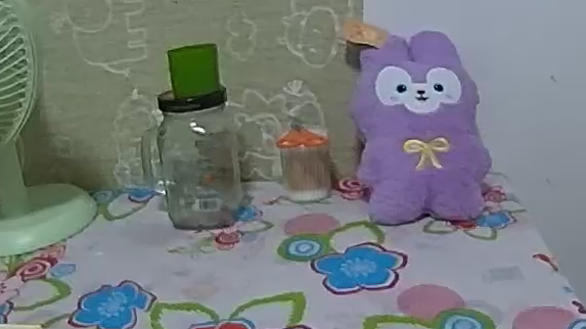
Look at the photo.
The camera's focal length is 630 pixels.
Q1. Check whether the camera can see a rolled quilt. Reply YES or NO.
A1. NO

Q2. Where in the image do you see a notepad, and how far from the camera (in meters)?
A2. I can't spot any notepad.

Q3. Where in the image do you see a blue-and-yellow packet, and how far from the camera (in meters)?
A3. I can't spot any blue-and-yellow packet.

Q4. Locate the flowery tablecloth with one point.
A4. (378, 269)

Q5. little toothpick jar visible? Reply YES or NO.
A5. YES

